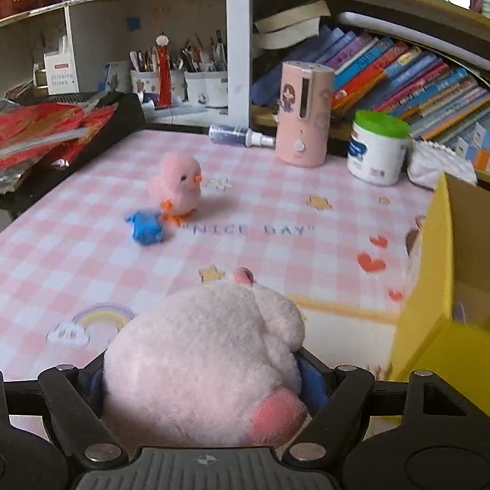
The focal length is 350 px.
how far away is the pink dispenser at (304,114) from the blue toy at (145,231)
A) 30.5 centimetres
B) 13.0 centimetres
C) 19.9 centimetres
A) 30.5 centimetres
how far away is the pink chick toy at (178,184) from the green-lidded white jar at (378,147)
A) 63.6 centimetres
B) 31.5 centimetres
B) 31.5 centimetres
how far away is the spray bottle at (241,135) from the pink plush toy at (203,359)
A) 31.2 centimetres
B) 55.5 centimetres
B) 55.5 centimetres
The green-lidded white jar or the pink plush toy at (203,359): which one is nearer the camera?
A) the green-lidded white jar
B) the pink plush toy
B) the pink plush toy
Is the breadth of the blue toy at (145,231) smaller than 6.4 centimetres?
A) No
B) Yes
B) Yes
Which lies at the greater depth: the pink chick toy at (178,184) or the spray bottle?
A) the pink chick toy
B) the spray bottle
B) the spray bottle
